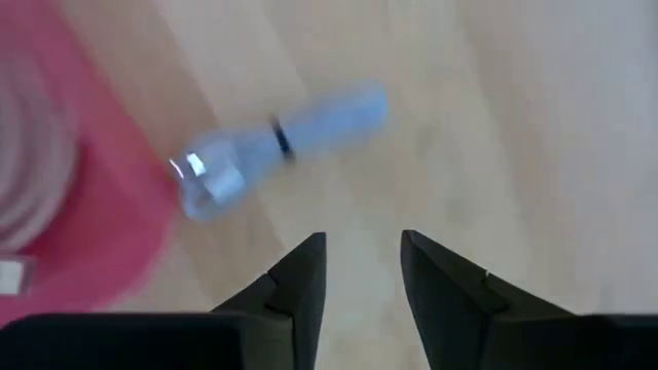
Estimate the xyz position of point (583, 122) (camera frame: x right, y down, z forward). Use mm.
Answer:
(172, -44, 225)

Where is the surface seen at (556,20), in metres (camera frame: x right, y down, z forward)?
(0.143, -0.106, 0.209)

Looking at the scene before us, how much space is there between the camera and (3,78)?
0.137 m

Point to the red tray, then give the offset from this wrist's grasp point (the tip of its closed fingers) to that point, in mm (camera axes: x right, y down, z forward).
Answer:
(113,221), offset (-117, -2, 53)

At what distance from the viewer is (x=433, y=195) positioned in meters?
0.206

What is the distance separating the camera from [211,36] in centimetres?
16.5

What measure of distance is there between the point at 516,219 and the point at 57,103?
26.7cm

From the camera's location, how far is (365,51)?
0.604 ft

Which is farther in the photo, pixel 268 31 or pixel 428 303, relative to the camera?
pixel 268 31

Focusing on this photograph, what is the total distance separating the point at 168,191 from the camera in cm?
17.0

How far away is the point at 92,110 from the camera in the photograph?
157 mm

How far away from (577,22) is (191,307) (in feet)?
0.962

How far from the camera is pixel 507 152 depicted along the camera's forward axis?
21.4 centimetres

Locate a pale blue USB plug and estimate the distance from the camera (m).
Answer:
[278,144], 0.178 m

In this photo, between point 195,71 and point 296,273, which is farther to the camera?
point 195,71

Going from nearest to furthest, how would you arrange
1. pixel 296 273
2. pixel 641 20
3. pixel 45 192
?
pixel 296 273
pixel 45 192
pixel 641 20

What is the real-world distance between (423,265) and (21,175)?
0.169 metres

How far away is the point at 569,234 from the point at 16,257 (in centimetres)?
31.9

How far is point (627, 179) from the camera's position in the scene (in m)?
0.240
